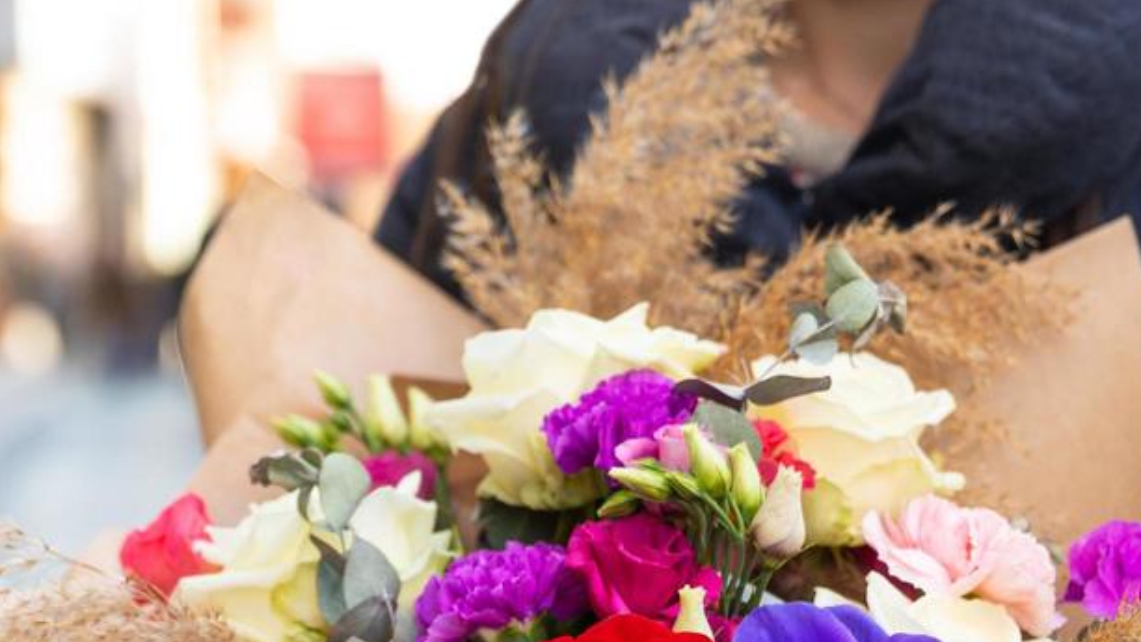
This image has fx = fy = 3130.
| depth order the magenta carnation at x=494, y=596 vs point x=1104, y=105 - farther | point x=1104, y=105 |
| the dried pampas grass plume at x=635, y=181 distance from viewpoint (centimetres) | 115.5 |
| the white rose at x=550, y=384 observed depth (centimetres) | 107.6 |
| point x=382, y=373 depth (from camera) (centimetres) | 125.5 |
